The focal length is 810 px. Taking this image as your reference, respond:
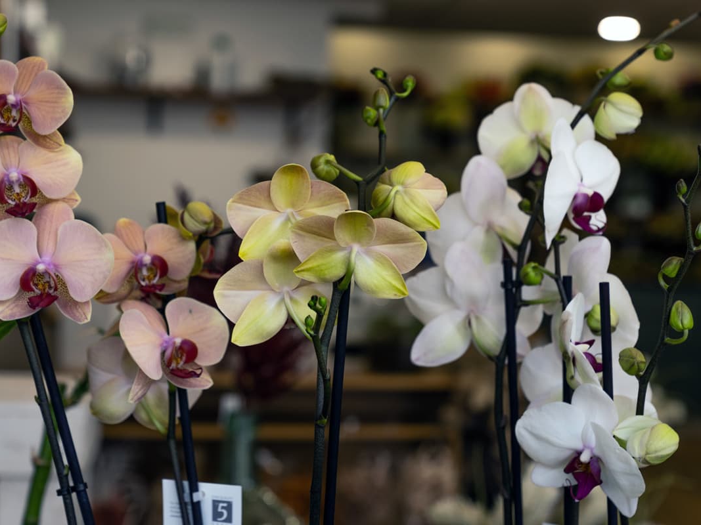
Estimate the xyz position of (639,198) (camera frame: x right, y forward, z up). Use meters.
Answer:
(2.13, 6.00, 0.47)

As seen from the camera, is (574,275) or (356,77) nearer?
(574,275)

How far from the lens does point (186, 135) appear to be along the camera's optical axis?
476cm

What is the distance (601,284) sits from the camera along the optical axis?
0.43m

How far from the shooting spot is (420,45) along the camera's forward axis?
5862mm

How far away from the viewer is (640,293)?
17.8ft

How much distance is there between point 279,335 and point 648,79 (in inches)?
218

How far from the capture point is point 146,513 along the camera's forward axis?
1.64 meters

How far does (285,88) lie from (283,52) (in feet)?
1.22

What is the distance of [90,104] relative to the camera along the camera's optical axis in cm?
469

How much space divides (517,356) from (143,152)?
448 cm

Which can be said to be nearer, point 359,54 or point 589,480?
point 589,480

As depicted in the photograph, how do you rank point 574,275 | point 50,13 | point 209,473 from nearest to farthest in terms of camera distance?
1. point 574,275
2. point 209,473
3. point 50,13

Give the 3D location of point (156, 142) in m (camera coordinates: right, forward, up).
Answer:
(-1.14, 4.75, 0.71)

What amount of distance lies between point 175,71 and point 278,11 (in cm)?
71

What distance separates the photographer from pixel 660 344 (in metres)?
0.43

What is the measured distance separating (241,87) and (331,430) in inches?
178

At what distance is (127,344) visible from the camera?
1.36 feet

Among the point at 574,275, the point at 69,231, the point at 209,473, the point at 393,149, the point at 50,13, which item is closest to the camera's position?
the point at 69,231

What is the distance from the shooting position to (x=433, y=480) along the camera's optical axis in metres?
1.45

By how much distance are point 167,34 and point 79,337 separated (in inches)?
71.5

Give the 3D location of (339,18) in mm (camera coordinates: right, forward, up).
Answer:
(-69, 4972, 1498)

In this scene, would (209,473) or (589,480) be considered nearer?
(589,480)
